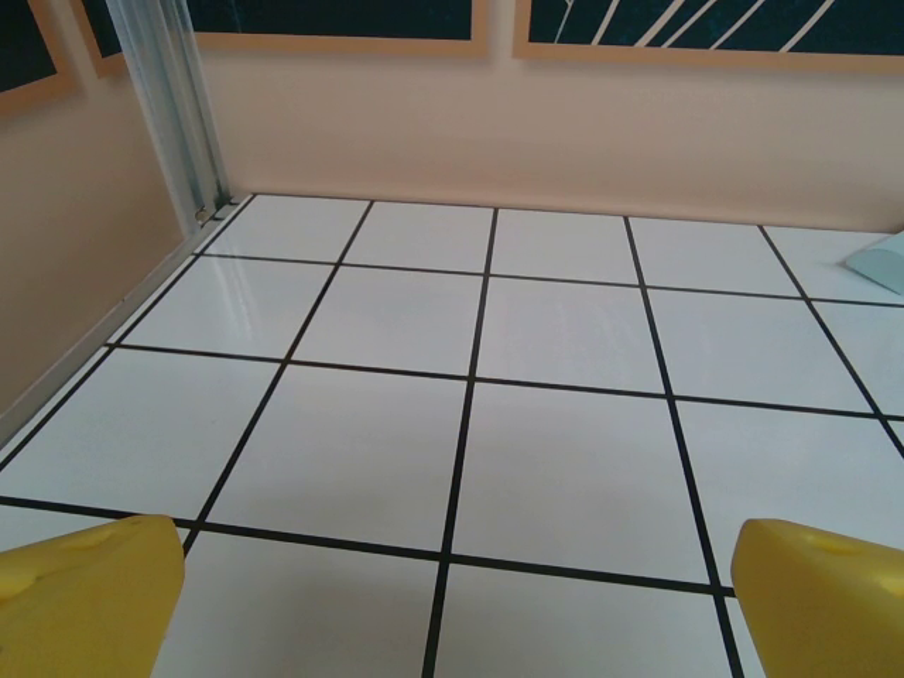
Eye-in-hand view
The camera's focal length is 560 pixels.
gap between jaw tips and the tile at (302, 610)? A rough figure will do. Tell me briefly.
13 centimetres from the fingertips.
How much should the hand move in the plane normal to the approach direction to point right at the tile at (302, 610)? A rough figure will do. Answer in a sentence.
The gripper should go 5 centimetres left and 10 centimetres down.
